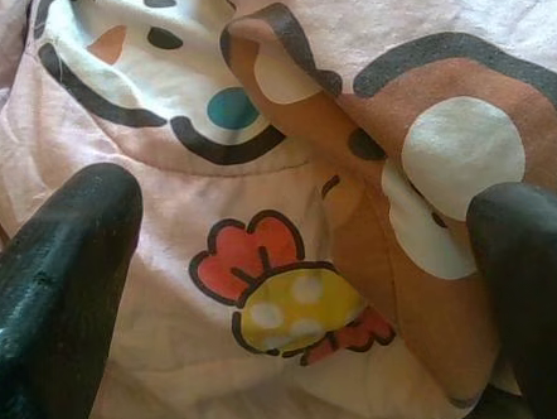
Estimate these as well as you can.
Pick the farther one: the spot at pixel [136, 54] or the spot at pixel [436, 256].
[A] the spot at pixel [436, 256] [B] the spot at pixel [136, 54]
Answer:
[B] the spot at pixel [136, 54]
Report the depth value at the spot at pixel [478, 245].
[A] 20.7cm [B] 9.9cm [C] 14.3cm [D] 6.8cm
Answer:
[B] 9.9cm
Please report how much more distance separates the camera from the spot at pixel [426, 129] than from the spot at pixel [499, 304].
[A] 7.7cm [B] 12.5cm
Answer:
[A] 7.7cm
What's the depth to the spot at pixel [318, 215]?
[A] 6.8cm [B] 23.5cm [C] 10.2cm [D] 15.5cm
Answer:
[B] 23.5cm
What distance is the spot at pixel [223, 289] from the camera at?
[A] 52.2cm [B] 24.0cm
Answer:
[B] 24.0cm
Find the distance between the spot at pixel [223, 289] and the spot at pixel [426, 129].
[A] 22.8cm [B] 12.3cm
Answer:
[B] 12.3cm
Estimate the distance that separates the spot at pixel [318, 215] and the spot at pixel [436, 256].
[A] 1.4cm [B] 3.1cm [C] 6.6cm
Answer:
[C] 6.6cm
